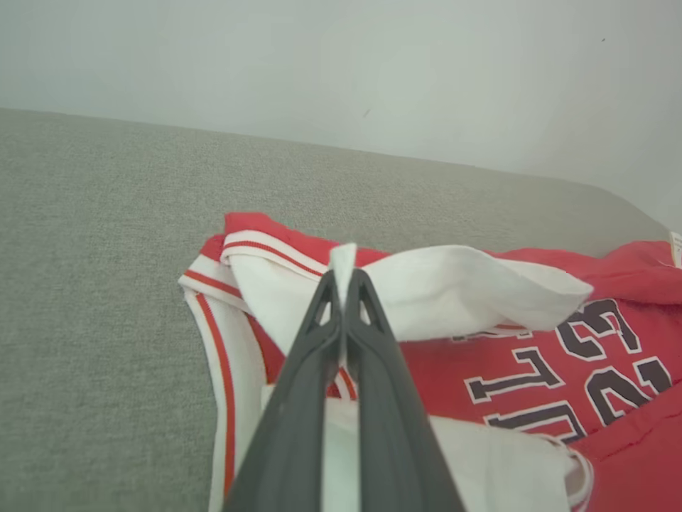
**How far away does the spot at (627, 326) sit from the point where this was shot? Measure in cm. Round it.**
About 24 centimetres

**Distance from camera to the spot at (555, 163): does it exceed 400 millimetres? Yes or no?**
Yes

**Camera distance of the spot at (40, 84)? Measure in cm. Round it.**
About 41 centimetres

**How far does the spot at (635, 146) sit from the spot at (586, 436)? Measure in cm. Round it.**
About 88 centimetres

